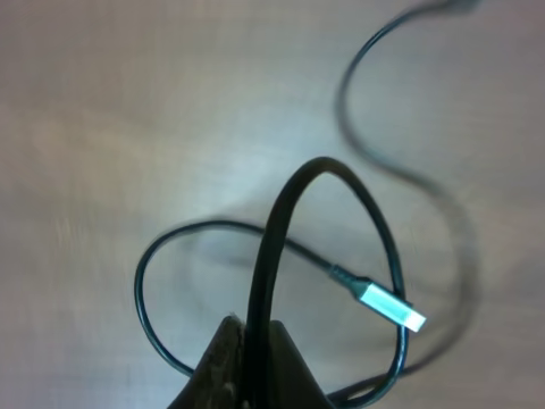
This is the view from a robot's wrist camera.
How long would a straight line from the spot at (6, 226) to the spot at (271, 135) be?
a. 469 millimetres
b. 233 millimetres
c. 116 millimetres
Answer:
b
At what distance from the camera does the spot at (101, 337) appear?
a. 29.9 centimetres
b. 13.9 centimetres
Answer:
a
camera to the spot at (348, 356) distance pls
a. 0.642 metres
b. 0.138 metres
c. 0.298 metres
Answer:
c
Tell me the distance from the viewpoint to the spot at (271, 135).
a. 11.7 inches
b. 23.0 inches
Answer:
a
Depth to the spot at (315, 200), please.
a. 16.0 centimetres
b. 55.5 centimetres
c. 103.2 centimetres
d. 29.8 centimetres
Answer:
d
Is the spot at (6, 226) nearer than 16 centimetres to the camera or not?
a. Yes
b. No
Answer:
b
